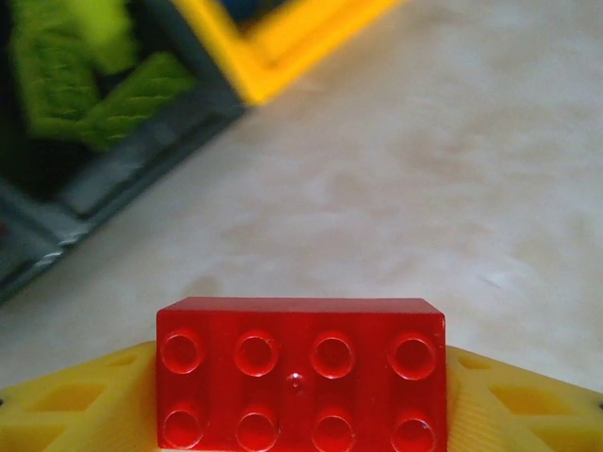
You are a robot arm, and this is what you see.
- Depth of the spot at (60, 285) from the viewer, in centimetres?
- Approx. 22.1 cm
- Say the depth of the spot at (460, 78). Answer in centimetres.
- Approx. 20.7 cm
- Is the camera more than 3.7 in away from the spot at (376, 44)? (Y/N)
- Y
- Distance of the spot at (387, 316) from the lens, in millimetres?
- Approx. 76 mm
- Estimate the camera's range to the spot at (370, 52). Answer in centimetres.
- Approx. 21.8 cm
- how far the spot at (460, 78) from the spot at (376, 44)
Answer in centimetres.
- Approx. 5.2 cm
